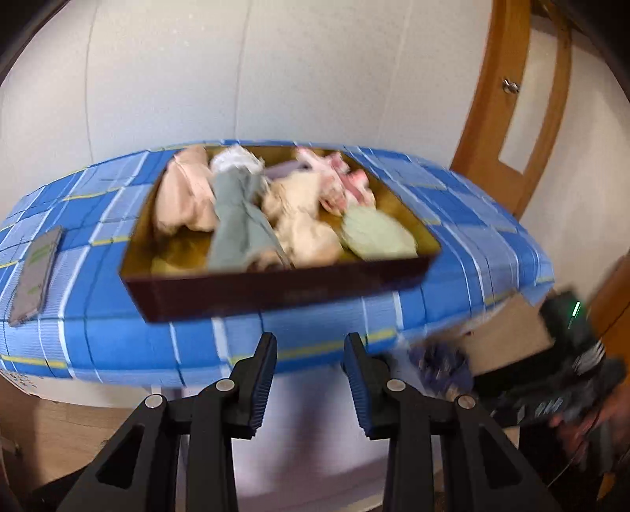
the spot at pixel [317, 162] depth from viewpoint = 31.5cm
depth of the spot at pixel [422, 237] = 23.8cm
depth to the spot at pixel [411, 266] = 21.5cm
